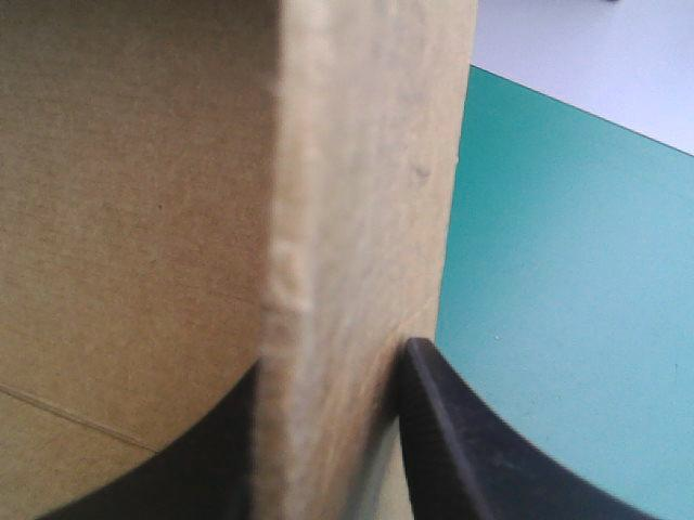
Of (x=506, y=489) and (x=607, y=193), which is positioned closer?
(x=506, y=489)

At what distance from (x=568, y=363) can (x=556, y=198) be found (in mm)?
168

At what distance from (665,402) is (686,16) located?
1.542 ft

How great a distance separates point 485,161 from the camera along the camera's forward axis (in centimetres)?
56.6

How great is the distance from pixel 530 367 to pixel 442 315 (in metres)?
0.083

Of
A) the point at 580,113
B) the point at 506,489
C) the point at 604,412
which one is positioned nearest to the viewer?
the point at 506,489

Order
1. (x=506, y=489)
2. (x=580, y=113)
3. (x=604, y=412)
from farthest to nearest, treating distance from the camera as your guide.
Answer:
(x=580, y=113), (x=604, y=412), (x=506, y=489)

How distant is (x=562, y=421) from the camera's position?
0.418 metres

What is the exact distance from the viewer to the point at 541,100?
601mm

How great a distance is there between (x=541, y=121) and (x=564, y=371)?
0.277 meters

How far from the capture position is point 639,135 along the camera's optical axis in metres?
0.555

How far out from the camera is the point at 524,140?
0.574m

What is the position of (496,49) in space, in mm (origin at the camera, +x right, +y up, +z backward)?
(181, 224, -651)

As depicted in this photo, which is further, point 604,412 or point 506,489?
point 604,412

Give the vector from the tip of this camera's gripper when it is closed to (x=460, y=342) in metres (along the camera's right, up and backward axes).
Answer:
(0.097, -0.061, -0.342)

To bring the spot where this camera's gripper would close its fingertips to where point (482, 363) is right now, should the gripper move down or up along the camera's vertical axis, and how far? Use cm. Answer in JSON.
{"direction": "down", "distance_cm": 7.6}

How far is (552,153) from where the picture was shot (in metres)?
0.560

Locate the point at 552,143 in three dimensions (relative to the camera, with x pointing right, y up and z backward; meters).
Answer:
(0.217, 0.096, -0.567)

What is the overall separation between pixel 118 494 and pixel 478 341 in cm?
42.8

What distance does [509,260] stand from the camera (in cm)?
50.0

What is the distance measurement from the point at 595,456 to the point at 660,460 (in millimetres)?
45

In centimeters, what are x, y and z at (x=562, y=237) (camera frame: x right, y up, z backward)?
(20.3, -0.3, -50.5)

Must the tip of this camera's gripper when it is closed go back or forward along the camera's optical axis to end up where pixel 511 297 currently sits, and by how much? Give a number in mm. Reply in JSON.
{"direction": "forward", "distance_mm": 358}

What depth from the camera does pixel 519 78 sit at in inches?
24.37

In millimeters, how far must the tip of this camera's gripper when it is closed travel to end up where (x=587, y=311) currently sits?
400

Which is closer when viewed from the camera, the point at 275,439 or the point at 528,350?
the point at 275,439

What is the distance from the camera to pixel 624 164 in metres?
0.540
